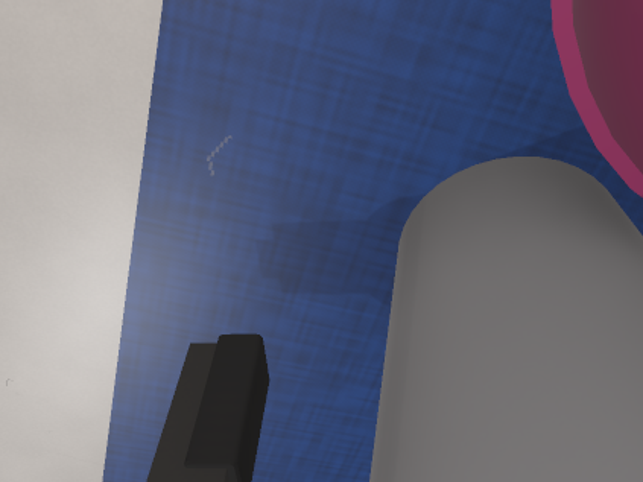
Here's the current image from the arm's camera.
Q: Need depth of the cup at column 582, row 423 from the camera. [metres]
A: about 0.085 m
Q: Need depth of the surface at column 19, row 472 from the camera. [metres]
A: about 0.235 m
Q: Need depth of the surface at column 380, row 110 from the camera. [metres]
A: about 0.145 m
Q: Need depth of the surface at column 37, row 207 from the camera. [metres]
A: about 0.167 m
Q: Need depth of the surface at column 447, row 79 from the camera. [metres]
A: about 0.140 m
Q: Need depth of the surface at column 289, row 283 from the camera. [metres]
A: about 0.177 m
